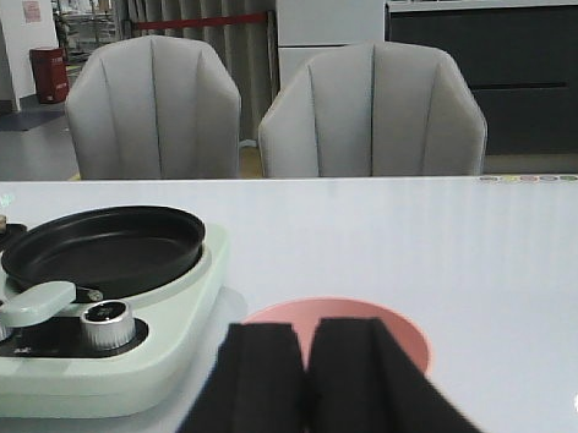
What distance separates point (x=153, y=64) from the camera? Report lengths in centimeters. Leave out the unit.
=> 179.8
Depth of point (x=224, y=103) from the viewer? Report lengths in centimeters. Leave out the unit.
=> 171.1
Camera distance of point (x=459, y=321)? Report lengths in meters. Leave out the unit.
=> 0.515
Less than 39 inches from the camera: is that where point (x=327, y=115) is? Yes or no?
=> no
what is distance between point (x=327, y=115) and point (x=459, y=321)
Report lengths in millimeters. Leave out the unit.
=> 891
